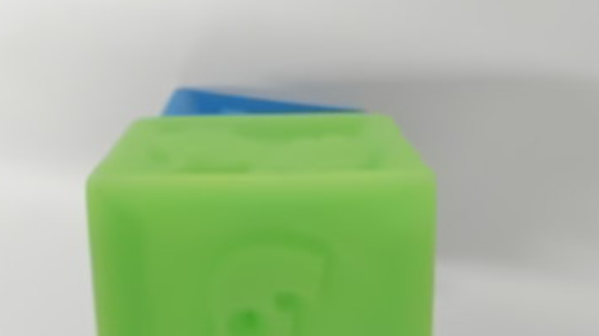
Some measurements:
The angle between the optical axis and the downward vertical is 13°.
